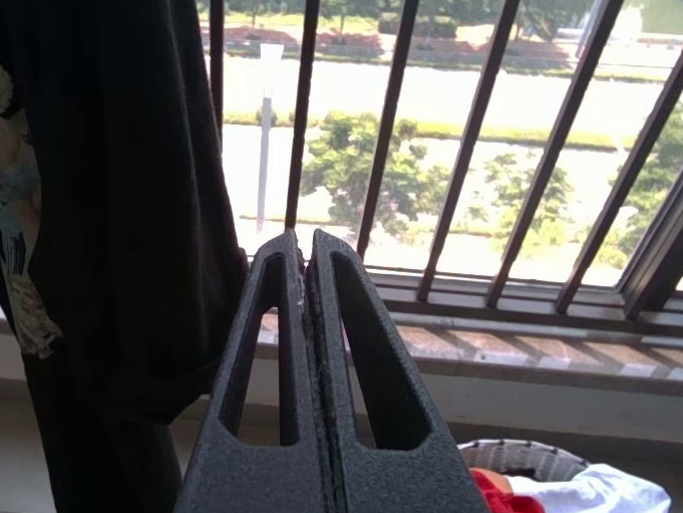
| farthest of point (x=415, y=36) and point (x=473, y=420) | point (x=473, y=420) |
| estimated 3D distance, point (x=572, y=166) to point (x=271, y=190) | 19 inches |
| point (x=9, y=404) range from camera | 50 inches |
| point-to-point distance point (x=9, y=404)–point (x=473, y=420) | 38 inches |
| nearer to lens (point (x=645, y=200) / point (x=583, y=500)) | point (x=583, y=500) |
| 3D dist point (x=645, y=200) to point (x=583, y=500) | 20 inches |
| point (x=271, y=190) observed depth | 43 inches |
